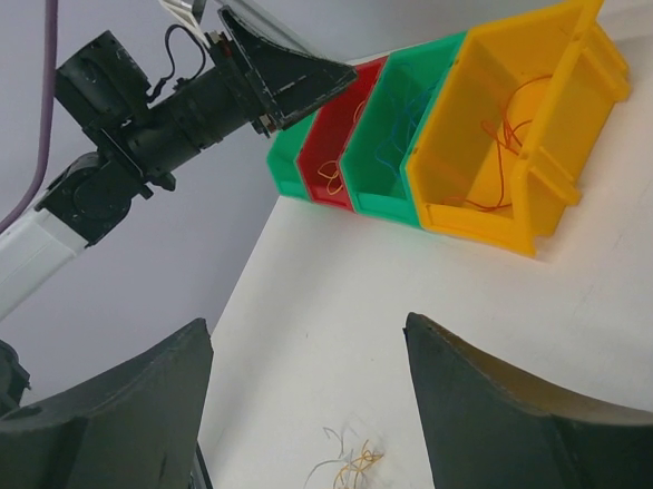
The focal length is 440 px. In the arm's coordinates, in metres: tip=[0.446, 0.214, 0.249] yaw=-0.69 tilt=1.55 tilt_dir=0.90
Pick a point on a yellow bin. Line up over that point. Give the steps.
Yellow bin: at (536, 82)
Spot straight below the gripper: (608, 447)
Offset right in the picture ≈ 0.069 m (measured in the arm's xy plane; from this camera angle, the point appears left of the landing spot)
Offset up in the picture ≈ 0.302 m
Picture right, in the arm's axes = (cos(yaw), sin(yaw)) = (cos(-0.69), sin(-0.69)) = (0.771, -0.637)
Picture up, in the arm's axes = (-sin(yaw), cos(yaw)) = (0.637, 0.771)
Move = offset right × picture right + offset up × picture up = 0.069 × (0.771, -0.637) + 0.302 × (0.637, 0.771) = (0.246, 0.189) m
Target = tip + move = (0.446, 0.214) + (0.246, 0.189) = (0.692, 0.403) m
Distance to move = √(0.246² + 0.189²) = 0.310 m
Lined up already (within 0.02 m)? 0.310 ≥ 0.02, so no
